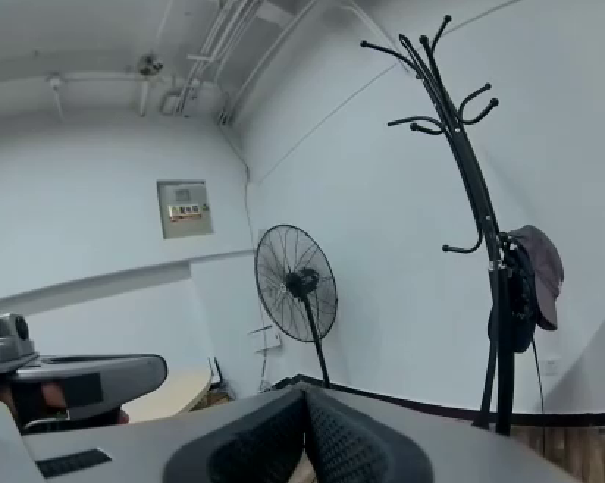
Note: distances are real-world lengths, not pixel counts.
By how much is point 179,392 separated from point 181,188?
1.89 m

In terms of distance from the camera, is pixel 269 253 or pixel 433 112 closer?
pixel 433 112

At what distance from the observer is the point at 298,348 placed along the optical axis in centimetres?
216.5

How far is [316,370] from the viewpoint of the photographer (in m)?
1.99

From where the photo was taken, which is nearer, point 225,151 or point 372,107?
point 372,107

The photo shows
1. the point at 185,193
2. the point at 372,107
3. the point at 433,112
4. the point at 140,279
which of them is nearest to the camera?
the point at 433,112

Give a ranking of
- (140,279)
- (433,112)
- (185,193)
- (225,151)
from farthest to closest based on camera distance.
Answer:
(225,151) > (185,193) > (140,279) > (433,112)

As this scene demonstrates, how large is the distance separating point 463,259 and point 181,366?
91.16 inches

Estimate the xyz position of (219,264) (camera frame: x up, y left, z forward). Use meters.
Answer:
(-0.220, 0.822, 2.122)

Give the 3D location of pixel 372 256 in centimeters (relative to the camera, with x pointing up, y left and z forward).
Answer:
(-9.2, -46.5, 144.9)

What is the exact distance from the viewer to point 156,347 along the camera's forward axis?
1.62 metres

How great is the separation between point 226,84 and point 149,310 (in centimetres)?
243.2

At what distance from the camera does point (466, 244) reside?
1014 mm

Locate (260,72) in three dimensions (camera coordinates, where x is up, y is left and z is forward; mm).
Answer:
(1757, 421, 2060)

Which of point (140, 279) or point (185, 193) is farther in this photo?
point (185, 193)

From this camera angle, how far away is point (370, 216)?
1.44m

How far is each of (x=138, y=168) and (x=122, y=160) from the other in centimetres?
17.6

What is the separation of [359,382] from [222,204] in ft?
7.00

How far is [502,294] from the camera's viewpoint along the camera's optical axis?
45.8 centimetres

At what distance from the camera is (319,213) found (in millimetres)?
1772

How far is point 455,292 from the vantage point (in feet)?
3.45

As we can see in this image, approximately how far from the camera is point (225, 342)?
1.94 m

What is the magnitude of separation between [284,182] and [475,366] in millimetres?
2005
